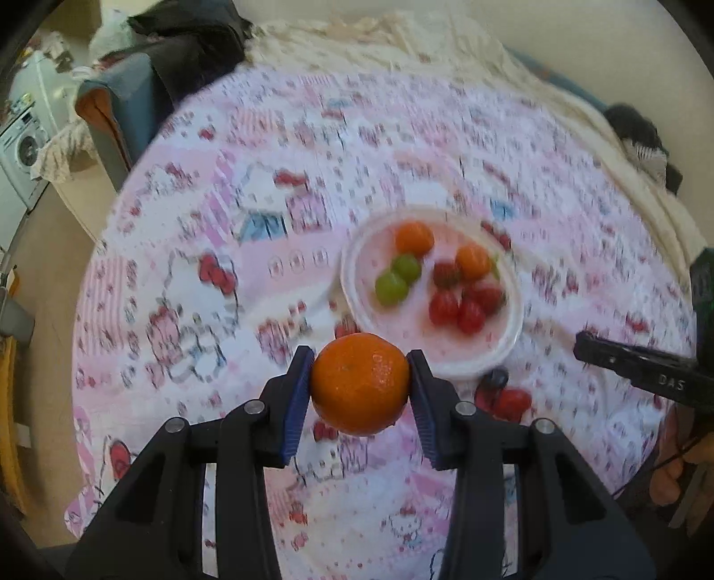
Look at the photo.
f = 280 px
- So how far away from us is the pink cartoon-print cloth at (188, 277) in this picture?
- 223mm
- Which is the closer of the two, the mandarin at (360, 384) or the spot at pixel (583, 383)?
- The mandarin at (360, 384)
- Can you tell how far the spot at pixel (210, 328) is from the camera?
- 220mm
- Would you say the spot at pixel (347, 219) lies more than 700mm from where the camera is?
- No
